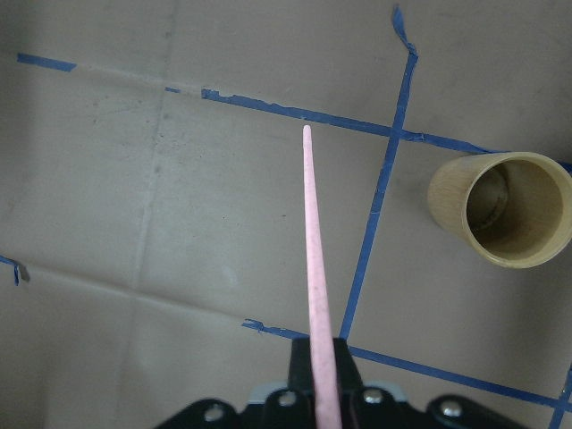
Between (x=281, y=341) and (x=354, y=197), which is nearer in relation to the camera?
(x=354, y=197)

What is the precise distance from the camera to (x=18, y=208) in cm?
49.0

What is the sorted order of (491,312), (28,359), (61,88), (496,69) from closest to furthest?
1. (496,69)
2. (491,312)
3. (61,88)
4. (28,359)

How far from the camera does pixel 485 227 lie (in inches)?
16.19

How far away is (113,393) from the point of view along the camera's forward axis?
0.502m

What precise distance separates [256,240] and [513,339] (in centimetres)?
28.9

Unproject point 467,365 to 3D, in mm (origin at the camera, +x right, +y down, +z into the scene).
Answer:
(189, 165, 440)

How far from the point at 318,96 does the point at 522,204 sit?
0.719 feet

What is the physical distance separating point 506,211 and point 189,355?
37.8 centimetres

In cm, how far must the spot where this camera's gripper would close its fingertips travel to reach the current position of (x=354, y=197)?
29.1

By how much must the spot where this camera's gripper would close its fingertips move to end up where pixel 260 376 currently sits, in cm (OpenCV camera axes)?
(-4.6, 12.9, 31.4)

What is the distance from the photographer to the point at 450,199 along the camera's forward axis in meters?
0.337

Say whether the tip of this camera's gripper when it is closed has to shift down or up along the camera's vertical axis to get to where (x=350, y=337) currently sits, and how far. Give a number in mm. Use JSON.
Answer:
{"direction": "down", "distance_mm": 78}

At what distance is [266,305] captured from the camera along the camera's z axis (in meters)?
0.462

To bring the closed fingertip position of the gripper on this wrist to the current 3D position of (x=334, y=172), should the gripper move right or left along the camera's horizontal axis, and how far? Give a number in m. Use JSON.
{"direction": "right", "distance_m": 0.035}

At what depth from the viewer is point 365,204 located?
43.4 centimetres

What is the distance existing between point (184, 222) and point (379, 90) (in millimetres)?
253

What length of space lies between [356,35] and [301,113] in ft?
0.307

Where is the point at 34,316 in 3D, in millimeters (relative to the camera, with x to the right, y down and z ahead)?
(-315, 129, 504)

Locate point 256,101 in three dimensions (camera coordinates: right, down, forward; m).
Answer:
(-0.036, -0.117, 0.437)

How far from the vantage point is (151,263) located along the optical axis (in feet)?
1.558

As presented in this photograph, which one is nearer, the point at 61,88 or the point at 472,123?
the point at 472,123

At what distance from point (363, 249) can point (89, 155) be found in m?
0.325

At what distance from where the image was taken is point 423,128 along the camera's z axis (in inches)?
16.45

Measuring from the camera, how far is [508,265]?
0.991 ft

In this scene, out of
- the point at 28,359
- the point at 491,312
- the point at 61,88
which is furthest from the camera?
the point at 28,359

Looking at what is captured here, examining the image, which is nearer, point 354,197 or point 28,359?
point 354,197
